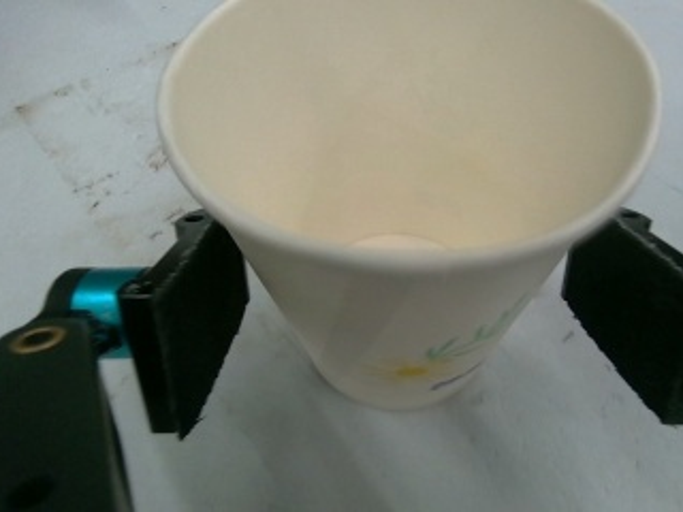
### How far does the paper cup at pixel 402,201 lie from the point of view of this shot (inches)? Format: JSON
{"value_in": 4.8}

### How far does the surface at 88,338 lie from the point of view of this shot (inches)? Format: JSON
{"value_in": 2.5}

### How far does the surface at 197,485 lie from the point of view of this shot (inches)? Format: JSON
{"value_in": 4.4}

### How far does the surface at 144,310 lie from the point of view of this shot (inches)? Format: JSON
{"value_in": 2.7}

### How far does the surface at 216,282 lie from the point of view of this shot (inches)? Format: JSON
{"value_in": 3.4}

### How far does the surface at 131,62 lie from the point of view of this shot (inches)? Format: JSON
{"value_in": 8.5}

